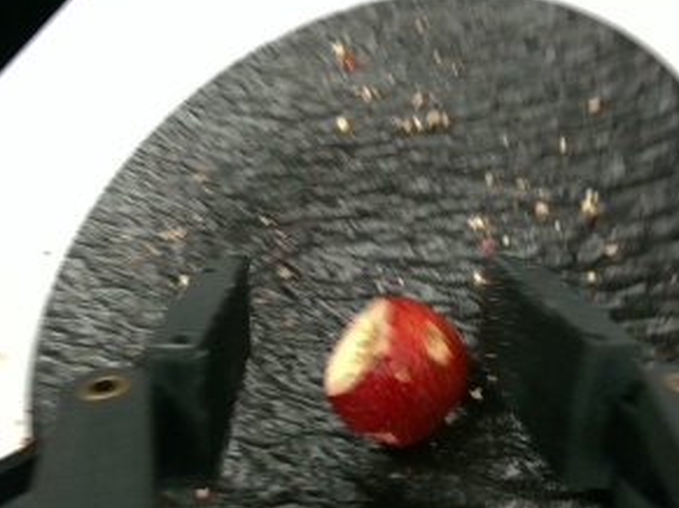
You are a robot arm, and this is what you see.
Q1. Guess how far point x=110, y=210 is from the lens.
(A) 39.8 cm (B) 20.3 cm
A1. (B)

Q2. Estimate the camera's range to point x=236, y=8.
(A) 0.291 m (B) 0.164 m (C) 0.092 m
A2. (A)

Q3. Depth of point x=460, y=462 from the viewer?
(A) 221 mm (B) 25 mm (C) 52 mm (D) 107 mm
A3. (D)

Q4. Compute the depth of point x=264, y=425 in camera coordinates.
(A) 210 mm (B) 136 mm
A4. (B)

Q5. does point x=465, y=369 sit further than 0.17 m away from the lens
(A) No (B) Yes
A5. (A)

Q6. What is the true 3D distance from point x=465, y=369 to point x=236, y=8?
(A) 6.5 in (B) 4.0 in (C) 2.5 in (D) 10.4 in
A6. (D)

